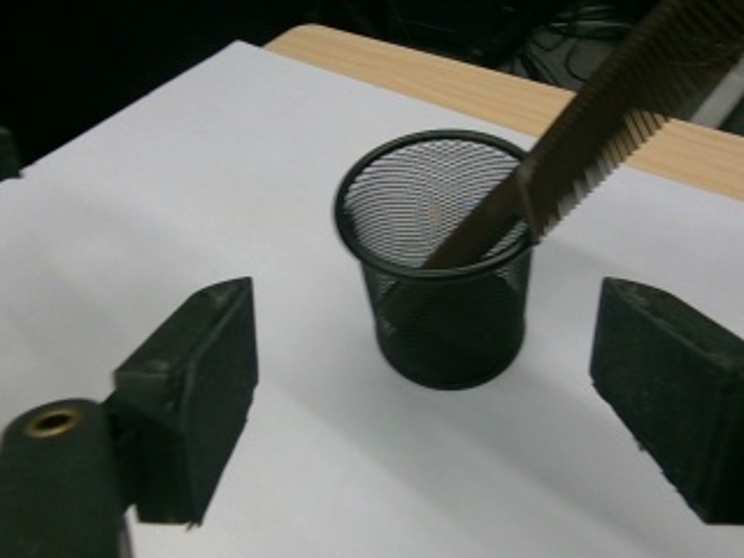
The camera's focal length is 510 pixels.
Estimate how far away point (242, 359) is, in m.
0.087
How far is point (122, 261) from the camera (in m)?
0.353
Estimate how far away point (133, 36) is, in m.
1.204
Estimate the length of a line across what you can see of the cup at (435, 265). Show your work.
Real size ~ 12.7 cm
Edges: (423, 134), (448, 388)
Size in pixels = sqrt((448 - 423)**2 + (388 - 134)**2) = 255 px
